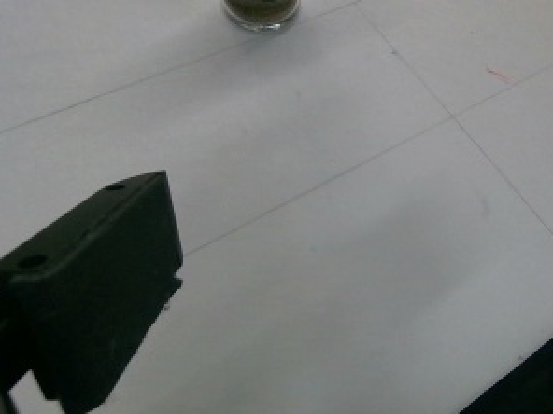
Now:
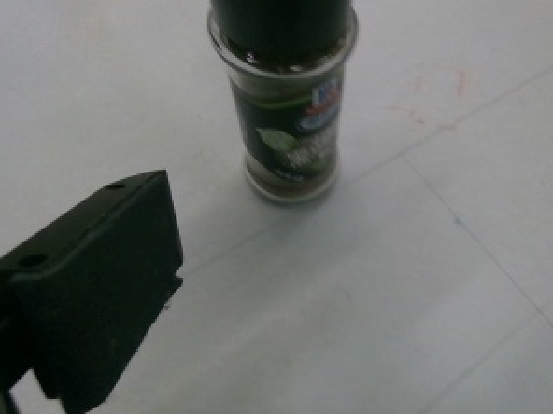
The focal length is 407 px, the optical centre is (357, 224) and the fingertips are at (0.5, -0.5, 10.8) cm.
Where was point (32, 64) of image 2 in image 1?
out of view
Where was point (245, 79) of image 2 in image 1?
out of view
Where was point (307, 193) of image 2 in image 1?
[272, 19]
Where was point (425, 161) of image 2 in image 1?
[373, 9]
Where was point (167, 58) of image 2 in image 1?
out of view
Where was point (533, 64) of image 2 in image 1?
out of view
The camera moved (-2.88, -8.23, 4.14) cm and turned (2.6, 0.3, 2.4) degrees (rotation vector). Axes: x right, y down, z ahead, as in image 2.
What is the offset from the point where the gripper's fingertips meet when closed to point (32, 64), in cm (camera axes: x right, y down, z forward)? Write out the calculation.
Same point in image 1: out of view, so can't triangulate
Depth by eye ≈ 19.6 cm
Right of the camera ≈ -15.8 cm
Down from the camera ≈ -7.8 cm
From the fingertips = (right, down, depth) − fingertips = (-15.8, -7.8, 19.6) − (0.5, -0.5, 10.8) = (-16.3, -7.3, 8.8) cm
Would the fingertips close on that exact spot? no
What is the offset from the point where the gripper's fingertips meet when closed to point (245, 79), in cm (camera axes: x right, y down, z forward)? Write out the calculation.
Same point in image 1: out of view, so can't triangulate
Depth by eye ≈ 11.4 cm
Right of the camera = (x − centre x) × depth / focal length = (245 − 357) × 11.4 / 407 = -3.1 cm
Down from the camera = (y − centre y) × depth / focal length = (79 − 224) × 11.4 / 407 = -4.1 cm
From the fingertips = (right, down, depth) − fingertips = (-3.1, -4.1, 11.4) − (0.5, -0.5, 10.8) = (-3.6, -3.6, 0.6) cm
Would the fingertips close on that exact spot? no
